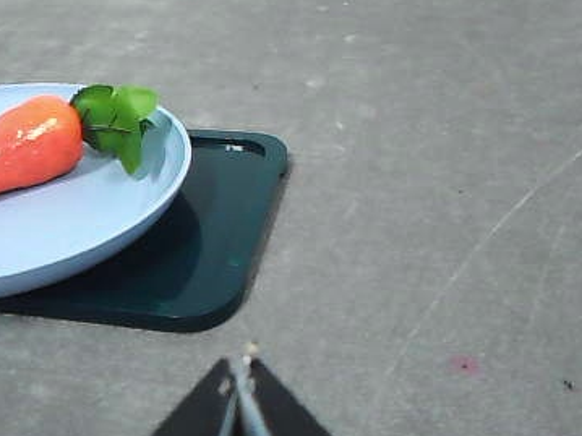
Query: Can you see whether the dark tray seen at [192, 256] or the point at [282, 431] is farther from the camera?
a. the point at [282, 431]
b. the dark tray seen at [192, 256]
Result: b
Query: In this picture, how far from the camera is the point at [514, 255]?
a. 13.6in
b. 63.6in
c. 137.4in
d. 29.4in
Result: a
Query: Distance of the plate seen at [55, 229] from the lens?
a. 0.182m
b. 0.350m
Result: b
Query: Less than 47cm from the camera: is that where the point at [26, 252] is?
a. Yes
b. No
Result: a
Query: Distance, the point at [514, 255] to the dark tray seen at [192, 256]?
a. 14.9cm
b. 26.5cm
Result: a
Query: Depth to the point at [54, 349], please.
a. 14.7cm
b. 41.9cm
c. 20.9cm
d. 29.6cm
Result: d
